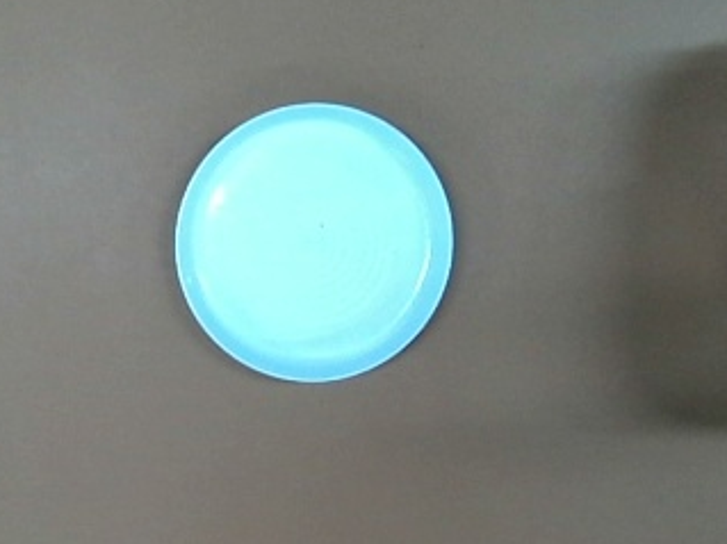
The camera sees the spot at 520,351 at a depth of 634 mm.
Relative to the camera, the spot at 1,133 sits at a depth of 597 mm.
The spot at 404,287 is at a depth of 615 mm.
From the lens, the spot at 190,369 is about 617 mm away.
